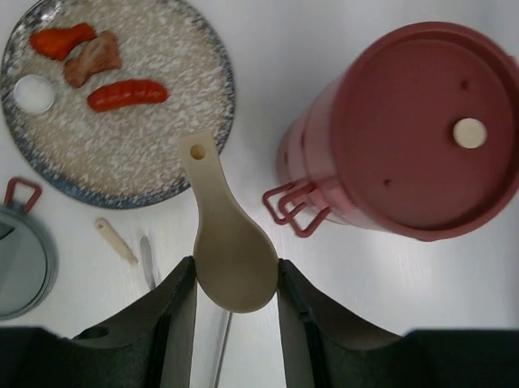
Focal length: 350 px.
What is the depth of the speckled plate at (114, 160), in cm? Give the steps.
Real size ≈ 27.2 cm
Opposite edges: (3, 104), (234, 104)
Size in pixels = 234 − 3 = 231 px
Distance from the camera = focal length × real size ÷ size in pixels = 350 × 27.2 ÷ 231 = 41.2 cm
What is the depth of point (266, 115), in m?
0.455
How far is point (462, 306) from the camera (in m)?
0.497
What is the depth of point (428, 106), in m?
0.242
